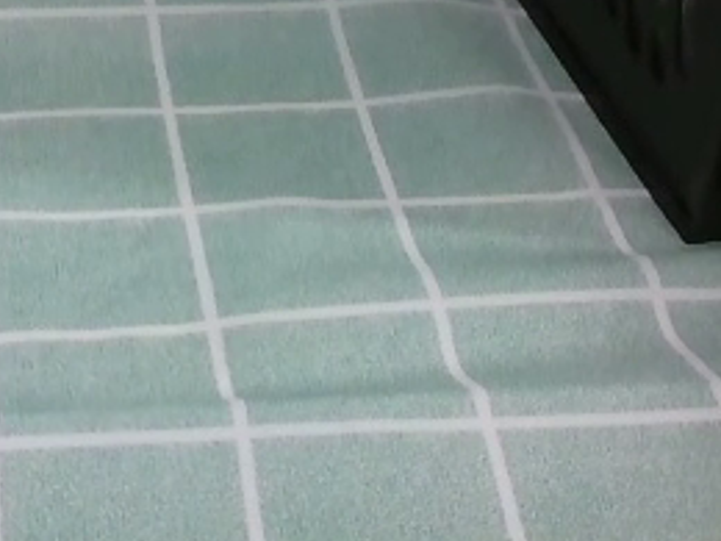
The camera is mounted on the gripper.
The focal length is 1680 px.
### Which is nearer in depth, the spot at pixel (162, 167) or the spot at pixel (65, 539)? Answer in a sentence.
Of the spot at pixel (162, 167) and the spot at pixel (65, 539), nearest the camera position is the spot at pixel (65, 539).

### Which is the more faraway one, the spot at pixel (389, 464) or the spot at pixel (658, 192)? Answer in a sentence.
Between the spot at pixel (389, 464) and the spot at pixel (658, 192), the object deeper in the scene is the spot at pixel (658, 192).

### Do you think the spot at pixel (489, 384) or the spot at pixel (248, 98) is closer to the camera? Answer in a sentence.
For the spot at pixel (489, 384) versus the spot at pixel (248, 98), closer to the camera is the spot at pixel (489, 384).

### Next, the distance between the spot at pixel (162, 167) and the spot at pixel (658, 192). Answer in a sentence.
The estimated distance from the spot at pixel (658, 192) to the spot at pixel (162, 167) is 117 mm.

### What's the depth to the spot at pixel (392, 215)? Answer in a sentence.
The estimated depth of the spot at pixel (392, 215) from the camera is 397 mm.

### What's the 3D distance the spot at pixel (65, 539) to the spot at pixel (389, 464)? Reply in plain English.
Straight-line distance, the spot at pixel (65, 539) to the spot at pixel (389, 464): 65 mm.

